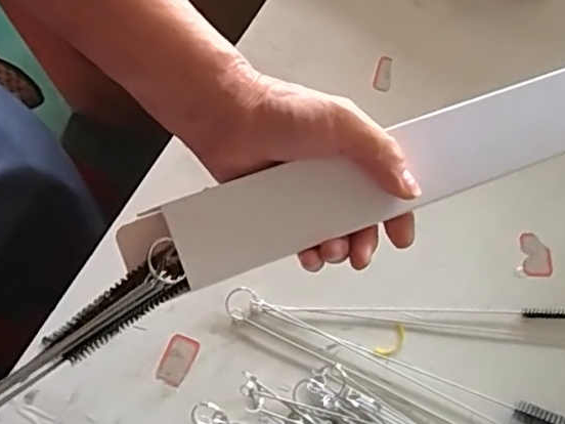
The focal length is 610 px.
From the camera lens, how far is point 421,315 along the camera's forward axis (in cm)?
47.2

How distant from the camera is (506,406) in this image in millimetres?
441

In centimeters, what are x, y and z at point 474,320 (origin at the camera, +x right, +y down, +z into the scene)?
(15.0, 8.5, 46.9)

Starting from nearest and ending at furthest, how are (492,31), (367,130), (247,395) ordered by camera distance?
1. (367,130)
2. (247,395)
3. (492,31)

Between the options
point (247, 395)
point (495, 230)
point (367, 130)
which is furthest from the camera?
point (495, 230)

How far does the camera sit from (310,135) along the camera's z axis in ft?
1.086

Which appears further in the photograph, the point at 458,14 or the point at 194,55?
the point at 458,14

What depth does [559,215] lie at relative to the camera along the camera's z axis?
1.621 feet

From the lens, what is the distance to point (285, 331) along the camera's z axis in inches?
18.47

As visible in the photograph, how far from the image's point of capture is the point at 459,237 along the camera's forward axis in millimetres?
497

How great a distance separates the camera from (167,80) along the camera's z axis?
1.109ft

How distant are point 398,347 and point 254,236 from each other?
180 mm

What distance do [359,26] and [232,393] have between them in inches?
13.84

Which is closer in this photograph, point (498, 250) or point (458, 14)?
point (498, 250)

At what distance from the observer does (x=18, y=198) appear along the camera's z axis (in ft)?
1.750

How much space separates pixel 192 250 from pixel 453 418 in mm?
241

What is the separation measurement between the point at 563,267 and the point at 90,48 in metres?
0.386

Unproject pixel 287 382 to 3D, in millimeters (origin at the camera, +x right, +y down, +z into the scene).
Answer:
(4, 128, 456)

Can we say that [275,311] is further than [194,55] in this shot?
Yes

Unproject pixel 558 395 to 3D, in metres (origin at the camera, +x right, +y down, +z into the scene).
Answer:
(0.205, 0.136, 0.442)

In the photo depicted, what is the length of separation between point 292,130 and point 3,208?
31.2cm

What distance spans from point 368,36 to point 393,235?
26.6 cm

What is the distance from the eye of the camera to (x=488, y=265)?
486mm
